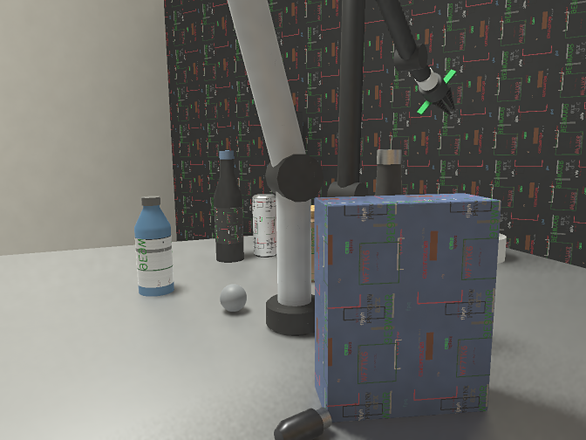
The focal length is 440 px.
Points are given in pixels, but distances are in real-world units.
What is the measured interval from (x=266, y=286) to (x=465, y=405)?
0.414m

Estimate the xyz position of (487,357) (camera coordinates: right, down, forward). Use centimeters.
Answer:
(17.0, 12.0, 39.8)

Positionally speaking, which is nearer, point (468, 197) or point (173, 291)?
point (468, 197)

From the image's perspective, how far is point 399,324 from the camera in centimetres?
38.1

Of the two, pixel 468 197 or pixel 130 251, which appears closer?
pixel 468 197

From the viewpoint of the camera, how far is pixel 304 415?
1.180 feet

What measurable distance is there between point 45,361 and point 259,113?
1.250ft

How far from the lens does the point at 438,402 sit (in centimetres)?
39.8

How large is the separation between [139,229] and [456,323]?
50.2 centimetres

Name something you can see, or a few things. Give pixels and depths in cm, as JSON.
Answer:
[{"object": "ball", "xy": [233, 298], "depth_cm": 62.8}, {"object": "box", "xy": [404, 304], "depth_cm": 37.8}, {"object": "can", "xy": [264, 225], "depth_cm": 94.9}, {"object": "plug", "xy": [303, 425], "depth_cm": 35.2}]

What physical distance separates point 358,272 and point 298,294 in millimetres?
212

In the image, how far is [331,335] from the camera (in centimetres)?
37.4

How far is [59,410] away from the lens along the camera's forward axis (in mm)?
400

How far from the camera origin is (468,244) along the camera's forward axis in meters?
0.378

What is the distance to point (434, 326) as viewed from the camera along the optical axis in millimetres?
386

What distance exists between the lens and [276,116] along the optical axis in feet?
1.727

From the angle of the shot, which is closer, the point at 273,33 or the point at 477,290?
the point at 477,290

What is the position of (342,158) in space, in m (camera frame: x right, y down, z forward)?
(0.088, -0.111, 0.808)
